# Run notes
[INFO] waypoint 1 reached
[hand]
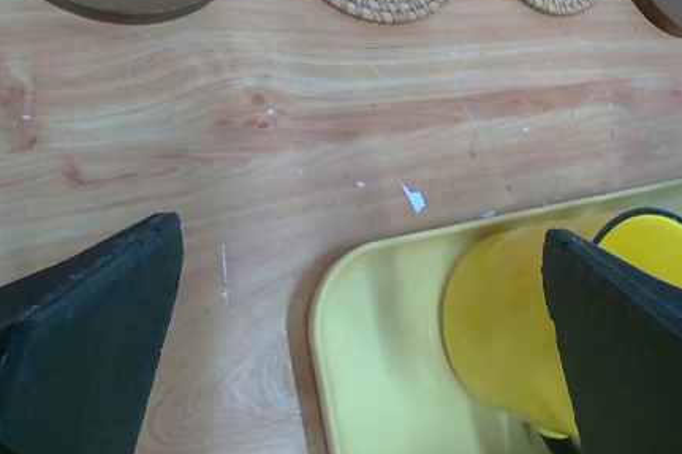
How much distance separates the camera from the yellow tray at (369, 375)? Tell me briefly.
The yellow tray at (369, 375) appears at a camera distance of 25.5cm.

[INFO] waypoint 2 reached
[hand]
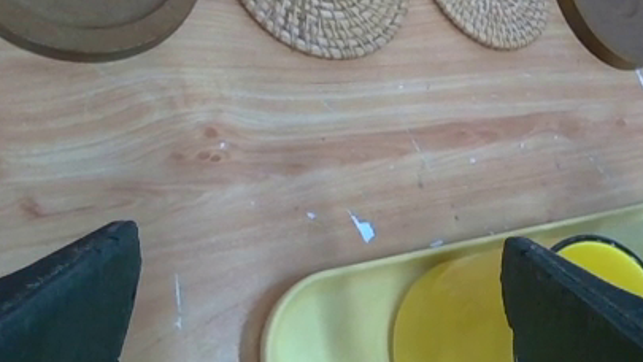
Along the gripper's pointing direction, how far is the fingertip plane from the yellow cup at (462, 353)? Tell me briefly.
Looking down the gripper's axis, the fingertips are behind the yellow cup at (462, 353) by 1.7cm.

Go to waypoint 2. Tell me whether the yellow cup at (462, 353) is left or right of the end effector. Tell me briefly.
To bring the tool in line with the yellow cup at (462, 353), nudge it right.

